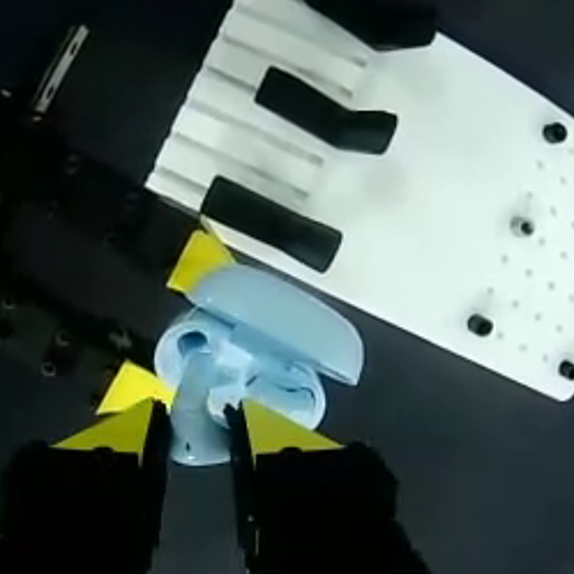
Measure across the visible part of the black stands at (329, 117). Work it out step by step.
Real span ~ 6.5 cm
Endpoints: (259, 89), (388, 141)
Span in the image = sqrt((388 - 259)**2 + (141 - 89)**2) = 139 px
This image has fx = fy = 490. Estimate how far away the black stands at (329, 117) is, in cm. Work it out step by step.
Depth = focal length * real span / span in the image = 490 * 6.5 / 139 = 22.9 cm
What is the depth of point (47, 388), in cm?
27.3
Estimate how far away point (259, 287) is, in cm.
12.1
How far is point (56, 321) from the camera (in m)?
0.140
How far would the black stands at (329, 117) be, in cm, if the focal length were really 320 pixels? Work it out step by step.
Depth = focal length * real span / span in the image = 320 * 6.5 / 139 = 15.0 cm
